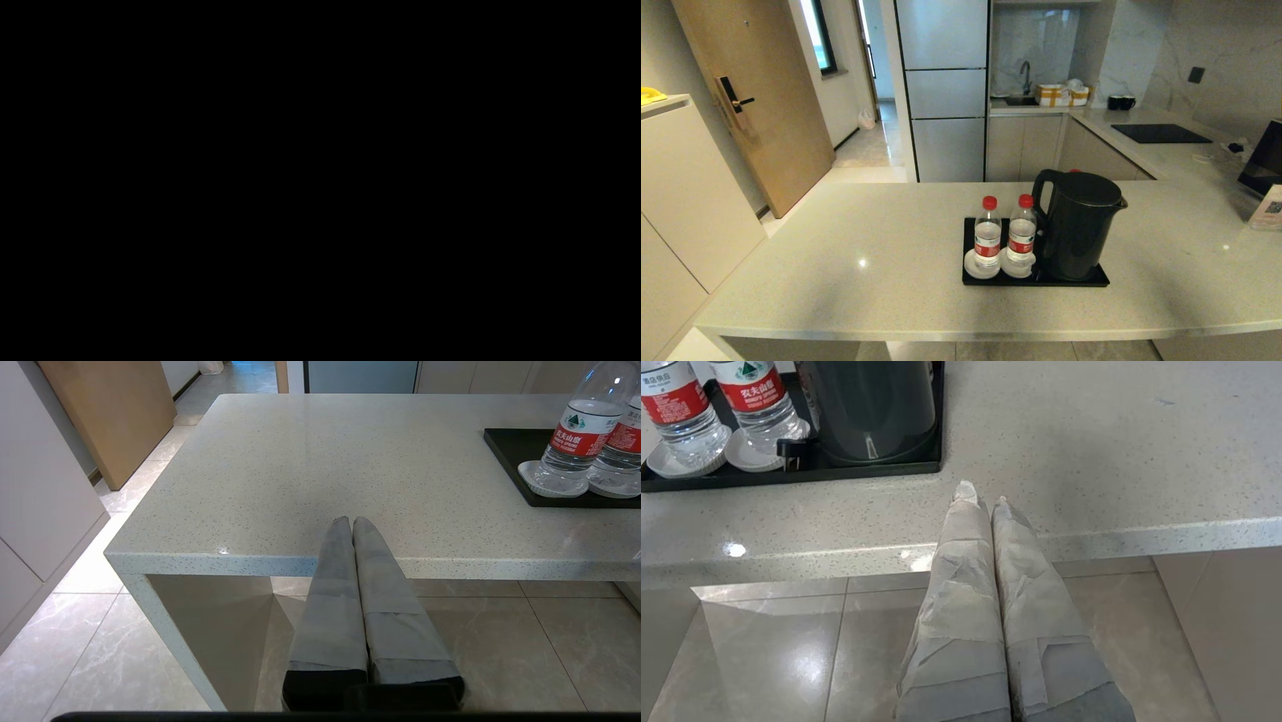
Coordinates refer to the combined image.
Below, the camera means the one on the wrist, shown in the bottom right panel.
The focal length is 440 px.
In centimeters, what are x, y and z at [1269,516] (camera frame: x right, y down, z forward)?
(26.0, -2.1, 37.3)

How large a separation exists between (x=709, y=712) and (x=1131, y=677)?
3.932 ft

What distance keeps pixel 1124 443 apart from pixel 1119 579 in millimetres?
1024

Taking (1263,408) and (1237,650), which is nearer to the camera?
(1263,408)

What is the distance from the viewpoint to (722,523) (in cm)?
41.5

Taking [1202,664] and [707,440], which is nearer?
[707,440]

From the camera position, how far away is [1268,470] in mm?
413

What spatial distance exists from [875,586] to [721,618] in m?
0.524

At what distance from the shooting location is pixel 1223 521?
372 millimetres

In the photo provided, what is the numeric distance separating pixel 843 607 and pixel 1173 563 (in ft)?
3.381

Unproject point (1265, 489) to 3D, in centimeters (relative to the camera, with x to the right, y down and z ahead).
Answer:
(27.1, -4.6, 39.6)

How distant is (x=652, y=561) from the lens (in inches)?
15.27

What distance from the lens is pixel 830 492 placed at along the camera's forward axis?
441mm

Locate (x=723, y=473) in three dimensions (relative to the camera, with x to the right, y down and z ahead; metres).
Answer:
(-0.252, -0.073, 0.457)

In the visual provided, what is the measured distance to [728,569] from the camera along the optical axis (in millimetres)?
403

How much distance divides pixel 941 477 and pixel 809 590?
3.833 feet

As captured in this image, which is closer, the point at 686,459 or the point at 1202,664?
the point at 686,459

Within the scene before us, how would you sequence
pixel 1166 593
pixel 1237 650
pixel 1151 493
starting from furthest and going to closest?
1. pixel 1166 593
2. pixel 1237 650
3. pixel 1151 493

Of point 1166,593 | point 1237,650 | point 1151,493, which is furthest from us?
point 1166,593

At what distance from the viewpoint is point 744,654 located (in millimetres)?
1347

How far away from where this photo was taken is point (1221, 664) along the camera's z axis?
1068mm

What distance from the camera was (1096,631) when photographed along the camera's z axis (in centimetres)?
128.8

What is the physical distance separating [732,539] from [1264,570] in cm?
94.0
